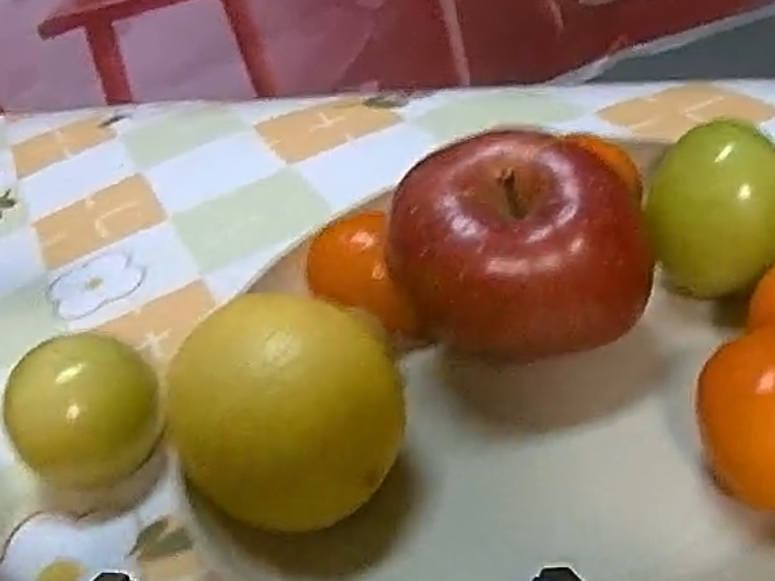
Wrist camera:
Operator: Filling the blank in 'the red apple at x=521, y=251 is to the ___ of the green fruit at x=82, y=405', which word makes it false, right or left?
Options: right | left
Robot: left
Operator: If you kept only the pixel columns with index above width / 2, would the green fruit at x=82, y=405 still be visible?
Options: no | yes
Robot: no
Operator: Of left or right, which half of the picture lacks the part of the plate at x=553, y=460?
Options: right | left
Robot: left
